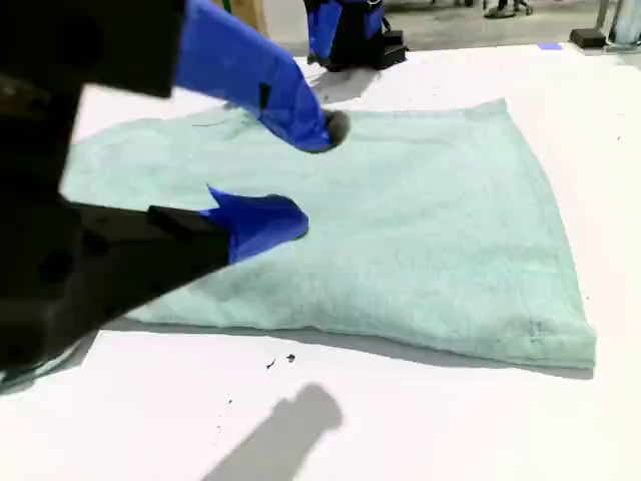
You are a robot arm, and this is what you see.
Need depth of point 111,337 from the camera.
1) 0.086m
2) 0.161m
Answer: 2
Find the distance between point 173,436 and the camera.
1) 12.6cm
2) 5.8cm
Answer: 1
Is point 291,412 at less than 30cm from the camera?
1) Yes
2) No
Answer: 1
